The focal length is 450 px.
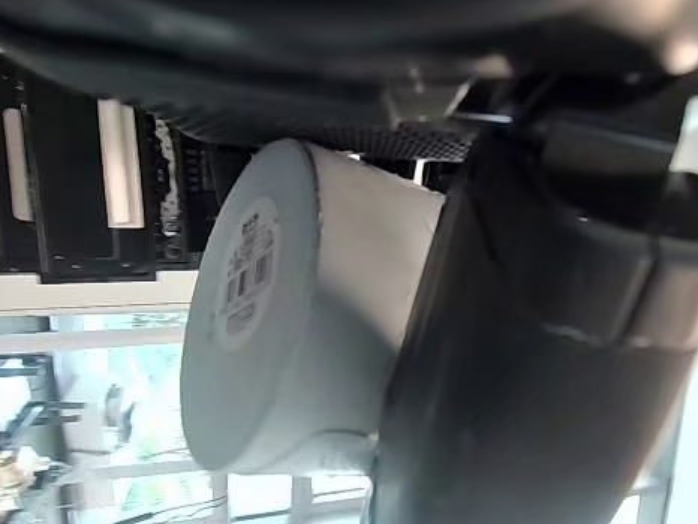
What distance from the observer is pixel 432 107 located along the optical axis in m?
0.05

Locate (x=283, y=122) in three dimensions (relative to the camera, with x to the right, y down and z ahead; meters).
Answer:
(-0.009, -0.020, 0.066)

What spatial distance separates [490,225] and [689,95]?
0.090 ft

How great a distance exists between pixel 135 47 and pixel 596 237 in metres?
0.06

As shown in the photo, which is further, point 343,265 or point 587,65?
point 343,265

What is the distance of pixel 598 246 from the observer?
0.154ft

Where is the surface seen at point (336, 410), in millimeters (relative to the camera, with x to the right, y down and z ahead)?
(-2, 26, 80)

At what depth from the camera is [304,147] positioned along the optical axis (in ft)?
0.29

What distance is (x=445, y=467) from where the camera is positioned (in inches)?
2.52

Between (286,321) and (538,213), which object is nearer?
(538,213)

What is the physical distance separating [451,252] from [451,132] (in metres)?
0.02

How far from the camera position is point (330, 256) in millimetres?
80

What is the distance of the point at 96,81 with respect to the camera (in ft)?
0.27

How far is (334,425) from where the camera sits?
8.1 centimetres

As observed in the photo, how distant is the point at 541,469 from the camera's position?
0.06 meters

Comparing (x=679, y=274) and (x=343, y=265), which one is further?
(x=343, y=265)

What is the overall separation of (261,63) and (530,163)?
3.3cm

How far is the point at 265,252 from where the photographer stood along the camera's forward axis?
0.09m

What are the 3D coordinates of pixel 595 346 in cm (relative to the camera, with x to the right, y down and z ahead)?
(3.0, 1.0, 5.2)

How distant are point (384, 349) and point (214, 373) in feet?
0.13

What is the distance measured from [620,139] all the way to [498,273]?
21mm
